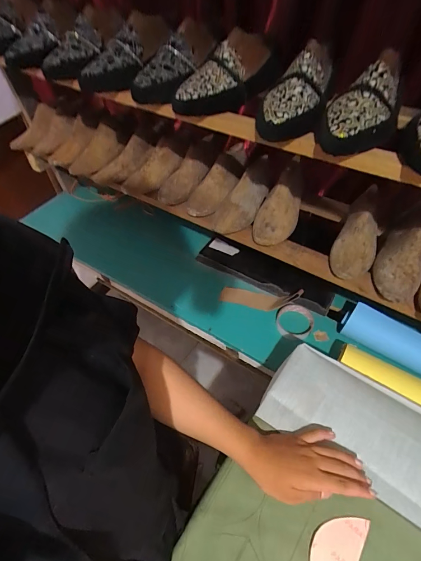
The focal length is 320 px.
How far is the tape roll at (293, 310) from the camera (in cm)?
72.5
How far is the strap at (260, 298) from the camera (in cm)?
78.3
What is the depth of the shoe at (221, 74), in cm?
48.9
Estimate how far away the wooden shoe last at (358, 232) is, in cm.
58.8
